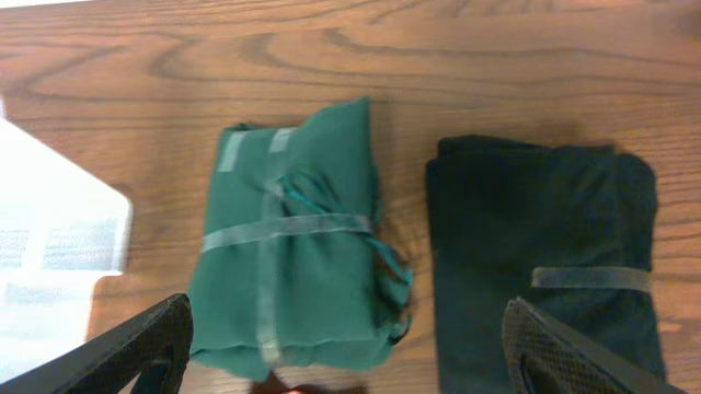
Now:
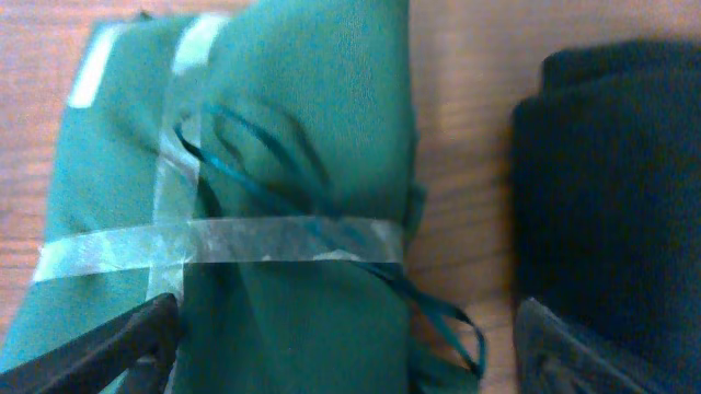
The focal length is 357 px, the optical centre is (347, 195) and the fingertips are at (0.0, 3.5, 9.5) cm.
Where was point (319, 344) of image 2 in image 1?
[336, 265]
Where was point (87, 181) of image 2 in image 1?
[229, 204]
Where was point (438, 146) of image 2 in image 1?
[393, 184]
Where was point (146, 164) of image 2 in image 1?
[258, 196]
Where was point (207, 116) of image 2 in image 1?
[286, 174]
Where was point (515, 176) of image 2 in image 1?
[428, 198]
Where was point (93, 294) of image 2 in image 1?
[234, 253]
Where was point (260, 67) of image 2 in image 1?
[310, 152]
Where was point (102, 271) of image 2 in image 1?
[238, 243]
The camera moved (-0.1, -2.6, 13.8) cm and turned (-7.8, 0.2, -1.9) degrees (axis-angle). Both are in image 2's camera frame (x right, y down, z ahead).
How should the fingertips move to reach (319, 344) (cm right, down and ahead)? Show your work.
Same point in image 1: (336, 265)
Lens distortion: small
Corrected for the turn = (336, 265) rotated by (7.8, -0.2, 1.9) degrees = (333, 215)
Shift in y = 215 - 344 = -129 px
Pixels from centre = 215 - 195 = 20 px
Depth = (focal length * move down - pixels from centre * move ahead) / shift = (357 * (-2.6) - 20 * 13.8) / (-129) = (-928.2 - 276) / (-129) = -1204.2 / (-129) = 9.3 cm
Right of the camera = (x - centre x) * depth / focal length = (319 - 347) * 9.3 / 357 = -0.7 cm
Down from the camera = (y - centre y) * depth / focal length = (344 - 195) * 9.3 / 357 = 3.9 cm
Offset = (right, down, depth) - fingertips = (-0.7, 3.9, 9.3) - (0.0, 3.5, 9.5) = (-0.7, 0.4, -0.2) cm
If I closed now, would that point be between the fingertips? yes
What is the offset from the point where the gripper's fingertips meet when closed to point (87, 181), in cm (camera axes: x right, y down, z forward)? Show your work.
Same point in image 1: (229, 204)
Lens distortion: small
Corrected for the turn = (229, 204) rotated by (7.8, -0.2, 1.9) degrees = (227, 151)
Shift in x = 227 - 87 = 140 px
Pixels from centre = 227 - 347 = -120 px
Depth = (focal length * move right - pixels from centre * move ahead) / shift = (357 * (-0.1) - (-120) * 13.8) / 140 = (-35.7 - (-1656)) / 140 = 1620.3 / 140 = 11.6 cm
Right of the camera: about -8.6 cm
Down from the camera: about -0.5 cm
Offset = (right, down, depth) - fingertips = (-8.6, -0.5, 11.6) - (0.0, 3.5, 9.5) = (-8.6, -4.0, 2.1) cm
If I closed now, would that point be between the fingertips? no
